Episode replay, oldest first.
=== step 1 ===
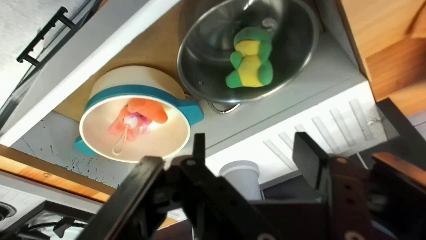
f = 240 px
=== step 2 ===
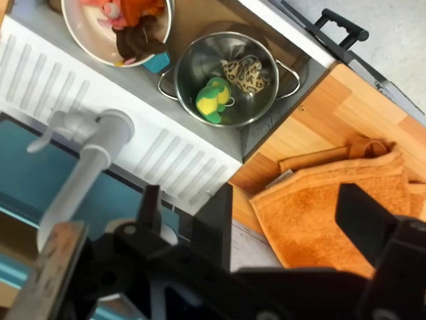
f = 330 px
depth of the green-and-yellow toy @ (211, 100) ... 427 millimetres
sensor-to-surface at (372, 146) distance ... 403 millimetres
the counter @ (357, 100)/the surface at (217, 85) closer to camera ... The counter @ (357, 100)
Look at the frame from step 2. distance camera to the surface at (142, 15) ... 367 millimetres
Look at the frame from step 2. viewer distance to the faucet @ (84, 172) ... 311 millimetres
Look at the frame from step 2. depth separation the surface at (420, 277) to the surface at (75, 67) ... 282 millimetres
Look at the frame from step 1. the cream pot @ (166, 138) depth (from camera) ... 338 millimetres
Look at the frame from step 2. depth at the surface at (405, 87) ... 1013 millimetres
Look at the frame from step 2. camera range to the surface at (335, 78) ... 362 millimetres
